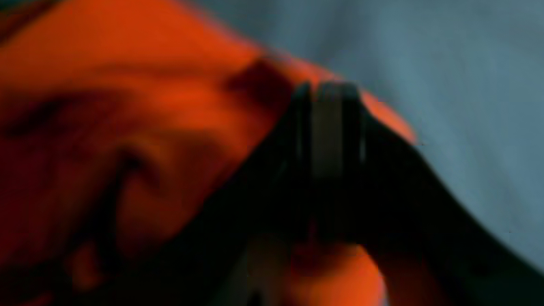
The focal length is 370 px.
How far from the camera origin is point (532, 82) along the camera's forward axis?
0.230 meters

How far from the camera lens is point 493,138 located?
22.4cm

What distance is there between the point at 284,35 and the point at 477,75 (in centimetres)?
13.0

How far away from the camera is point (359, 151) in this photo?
0.091 meters

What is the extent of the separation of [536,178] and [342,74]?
0.146 m

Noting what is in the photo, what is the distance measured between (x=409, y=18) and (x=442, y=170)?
0.102m

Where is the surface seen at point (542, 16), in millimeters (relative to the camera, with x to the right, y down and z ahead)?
(195, -99, 236)

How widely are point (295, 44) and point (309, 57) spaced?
0.46 inches

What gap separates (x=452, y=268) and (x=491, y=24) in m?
0.243

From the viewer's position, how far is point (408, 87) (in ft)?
0.738

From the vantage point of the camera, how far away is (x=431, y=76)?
0.227m

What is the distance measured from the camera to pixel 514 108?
8.94 inches

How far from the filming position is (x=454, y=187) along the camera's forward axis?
0.722 feet

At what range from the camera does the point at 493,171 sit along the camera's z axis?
22.2 cm

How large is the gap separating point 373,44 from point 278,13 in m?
0.062

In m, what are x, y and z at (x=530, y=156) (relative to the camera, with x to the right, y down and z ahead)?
(0.171, 0.003, 0.224)

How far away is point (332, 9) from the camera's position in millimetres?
228

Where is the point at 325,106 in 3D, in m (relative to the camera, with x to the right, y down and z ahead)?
(0.014, -0.012, 0.092)
